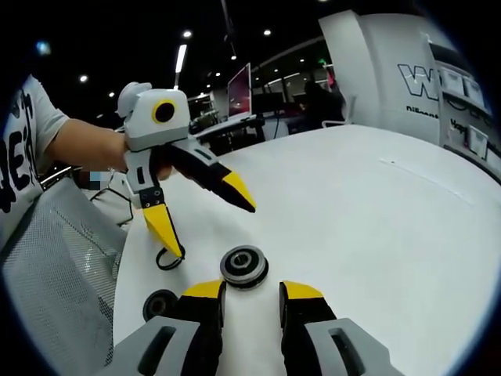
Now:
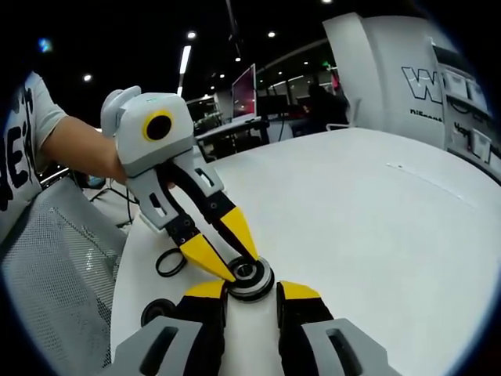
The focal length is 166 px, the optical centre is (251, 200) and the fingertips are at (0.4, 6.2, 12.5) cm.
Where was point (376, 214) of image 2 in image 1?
[370, 208]
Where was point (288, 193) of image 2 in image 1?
[284, 189]
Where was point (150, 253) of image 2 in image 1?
[150, 247]
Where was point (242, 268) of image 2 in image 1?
[238, 257]
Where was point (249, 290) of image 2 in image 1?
[244, 277]
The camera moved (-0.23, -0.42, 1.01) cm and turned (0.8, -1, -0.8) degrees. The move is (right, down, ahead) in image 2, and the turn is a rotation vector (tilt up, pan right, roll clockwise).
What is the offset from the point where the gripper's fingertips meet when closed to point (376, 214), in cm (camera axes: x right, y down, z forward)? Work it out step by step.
Match in image 1: (370, 208)
Lens distortion: too large to triangulate
Estimated depth ≈ 17.4 cm
Right of the camera ≈ 16.4 cm
Down from the camera ≈ 1.8 cm
From the fingertips = (right, down, depth) - fingertips = (16.4, 1.8, 17.4) - (0.4, 6.2, 12.5) = (16.0, -4.4, 4.9) cm
Between the fingers? no
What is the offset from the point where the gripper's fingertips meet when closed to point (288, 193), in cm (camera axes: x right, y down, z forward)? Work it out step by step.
Match in image 1: (284, 189)
Lens distortion: small
Without the rotation = (284, 189) rotated by (-0.8, 1, 0.8) degrees = (287, 192)
Shift in x = 287 - 288 = -1 px, too small to triangulate
Estimated depth ≈ 26.8 cm
Right of the camera = (x - centre x) · depth / focal length = (288 - 251) · 26.8 / 166 = 6.0 cm
Down from the camera = (y - centre y) · depth / focal length = (193 - 200) · 26.8 / 166 = -1.1 cm
From the fingertips = (right, down, depth) - fingertips = (6.0, -1.1, 26.8) - (0.4, 6.2, 12.5) = (5.6, -7.3, 14.3) cm
Between the fingers? no
